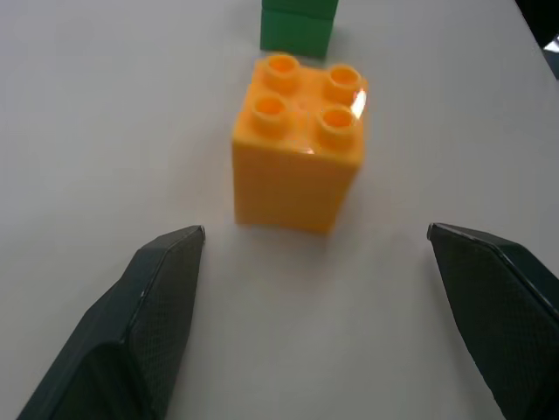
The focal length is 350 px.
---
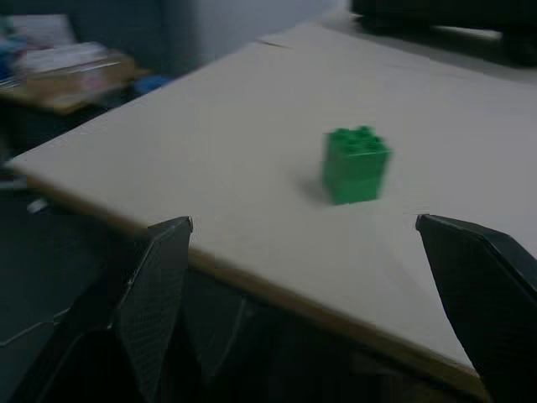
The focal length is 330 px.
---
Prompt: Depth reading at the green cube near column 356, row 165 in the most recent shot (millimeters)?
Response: The green cube near column 356, row 165 in the most recent shot sits about 192 mm away.

